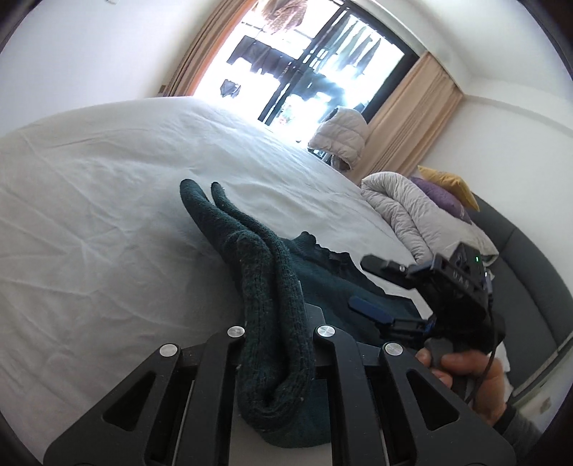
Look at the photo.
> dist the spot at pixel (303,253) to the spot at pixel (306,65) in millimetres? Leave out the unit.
2317
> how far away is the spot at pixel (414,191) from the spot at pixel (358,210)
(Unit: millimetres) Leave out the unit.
507
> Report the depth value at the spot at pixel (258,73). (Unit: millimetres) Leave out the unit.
2595
